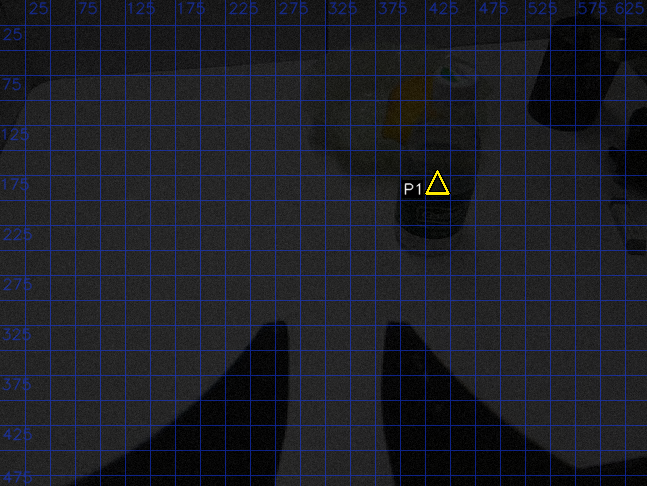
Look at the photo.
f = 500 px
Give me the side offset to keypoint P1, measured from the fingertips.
8.4cm to the right.
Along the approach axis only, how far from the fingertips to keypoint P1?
About 27.5cm.
